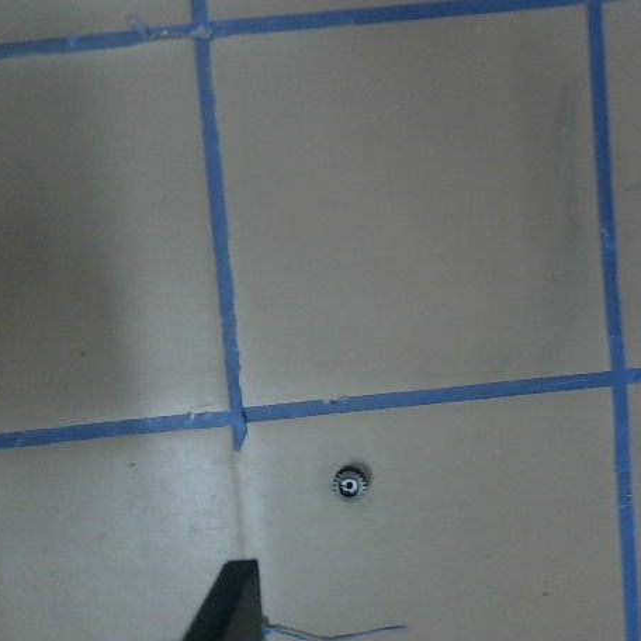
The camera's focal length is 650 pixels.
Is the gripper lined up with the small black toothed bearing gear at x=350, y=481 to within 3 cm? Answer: No.
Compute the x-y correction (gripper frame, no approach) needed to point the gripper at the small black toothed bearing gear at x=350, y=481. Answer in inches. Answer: left 1.7, then down 2.5
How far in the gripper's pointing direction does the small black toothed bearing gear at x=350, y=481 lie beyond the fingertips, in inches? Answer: 10.1
